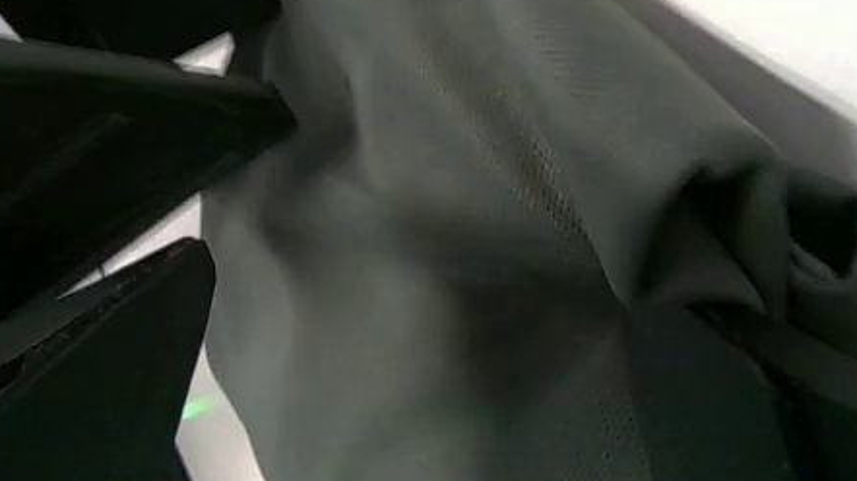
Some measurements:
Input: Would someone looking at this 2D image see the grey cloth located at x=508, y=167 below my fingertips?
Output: no
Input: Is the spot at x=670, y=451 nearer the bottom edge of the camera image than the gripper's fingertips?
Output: yes
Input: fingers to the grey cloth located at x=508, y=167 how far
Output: 2.5 cm
